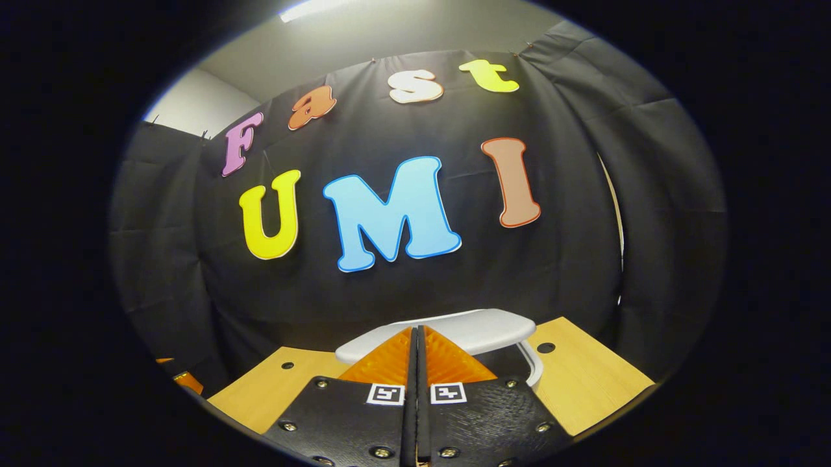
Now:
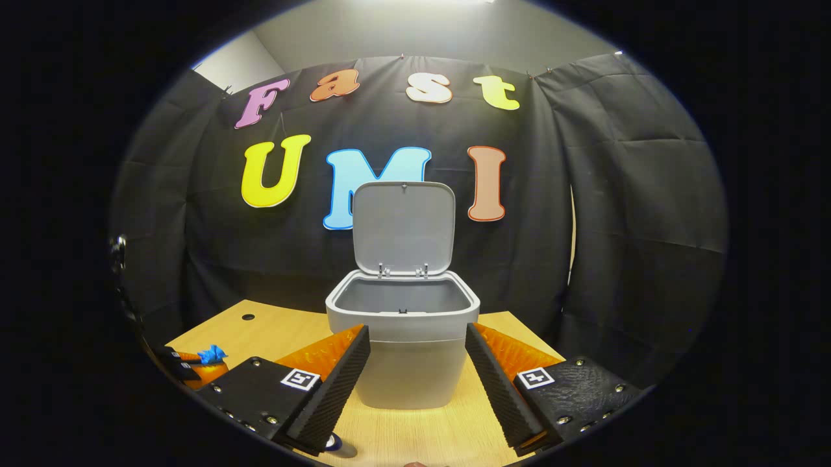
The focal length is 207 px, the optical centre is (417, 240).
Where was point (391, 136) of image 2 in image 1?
[389, 150]
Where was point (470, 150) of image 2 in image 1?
[484, 146]
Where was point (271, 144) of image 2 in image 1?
[262, 187]
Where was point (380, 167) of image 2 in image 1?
[386, 189]
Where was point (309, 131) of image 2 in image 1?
[297, 165]
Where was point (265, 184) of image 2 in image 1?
[267, 233]
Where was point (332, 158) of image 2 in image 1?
[330, 191]
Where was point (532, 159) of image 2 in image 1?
[552, 142]
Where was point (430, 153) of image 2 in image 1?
[439, 160]
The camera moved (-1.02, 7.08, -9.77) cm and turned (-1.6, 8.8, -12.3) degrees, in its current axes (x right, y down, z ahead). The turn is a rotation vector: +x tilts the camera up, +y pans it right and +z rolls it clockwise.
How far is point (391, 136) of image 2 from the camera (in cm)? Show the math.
Match in image 1: (389, 150)
Lens distortion: too large to triangulate
Estimated depth ≈ 62.4 cm
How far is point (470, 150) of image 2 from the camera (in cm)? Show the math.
Match in image 1: (484, 146)
Lens distortion: too large to triangulate
Estimated depth ≈ 65.4 cm
